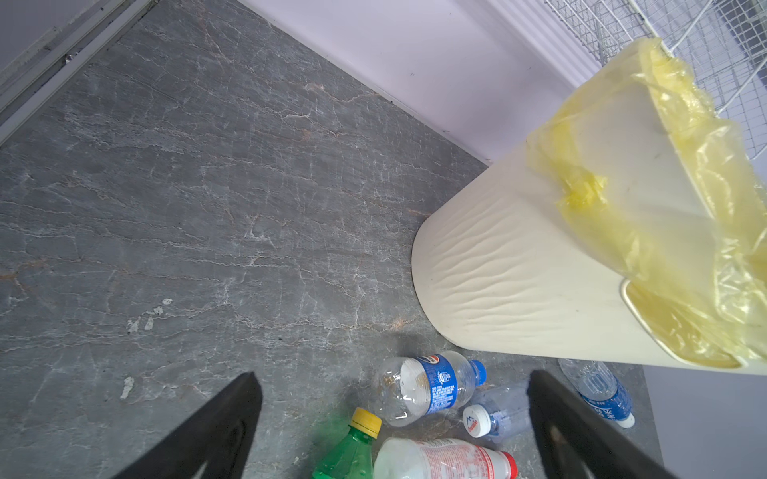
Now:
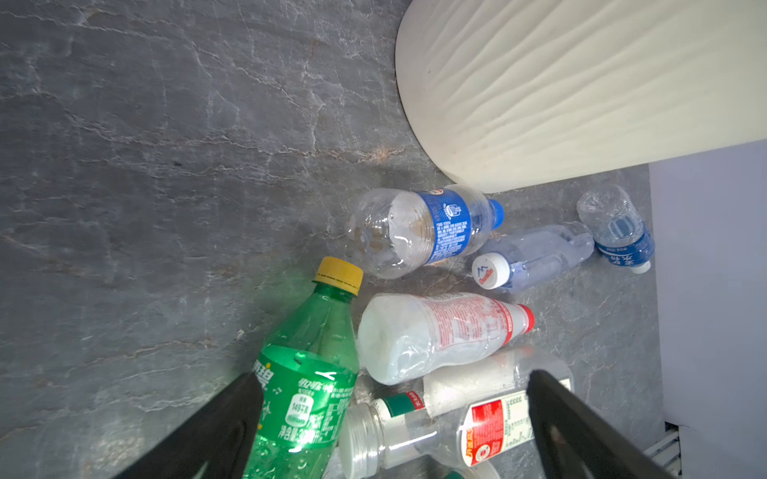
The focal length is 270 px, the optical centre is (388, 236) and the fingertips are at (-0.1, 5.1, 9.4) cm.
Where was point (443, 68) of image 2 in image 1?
[439, 281]
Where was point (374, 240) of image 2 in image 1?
[390, 398]
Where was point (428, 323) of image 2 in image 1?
[423, 467]
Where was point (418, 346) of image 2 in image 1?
out of view
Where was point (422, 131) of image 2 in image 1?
[427, 308]
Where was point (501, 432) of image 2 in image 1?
out of view
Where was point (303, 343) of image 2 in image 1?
[341, 474]
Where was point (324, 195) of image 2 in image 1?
[359, 355]
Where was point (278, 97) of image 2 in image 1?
[339, 292]
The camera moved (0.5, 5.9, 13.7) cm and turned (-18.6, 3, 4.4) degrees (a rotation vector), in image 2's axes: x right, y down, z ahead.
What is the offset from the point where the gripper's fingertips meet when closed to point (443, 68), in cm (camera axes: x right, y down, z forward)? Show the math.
Same point in image 1: (439, 281)
Lens distortion: small, but non-square pixels can throw off triangulation
Depth by eye: about 21.0 cm
Right of the camera: about 4.3 cm
Down from the camera: about -12.2 cm
Offset = (right, down, depth) - fingertips = (4.3, -12.2, 21.0) - (-0.1, 5.1, 9.4) = (4.4, -17.3, 11.6) cm
Between the fingers? no
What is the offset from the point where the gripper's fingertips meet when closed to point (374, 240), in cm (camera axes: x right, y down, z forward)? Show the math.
Same point in image 1: (390, 398)
Lens distortion: small, but non-square pixels can throw off triangulation
Depth by eye: about 18.5 cm
Right of the camera = (x - centre x) * depth / focal length = (374 - 388) * 18.5 / 270 = -1.0 cm
Down from the camera = (y - centre y) * depth / focal length = (240 - 236) * 18.5 / 270 = 0.3 cm
Offset = (right, down, depth) - fingertips = (-1.0, 0.3, 18.5) - (-0.1, 5.1, 9.4) = (-0.9, -4.8, 9.1) cm
Between the fingers? no
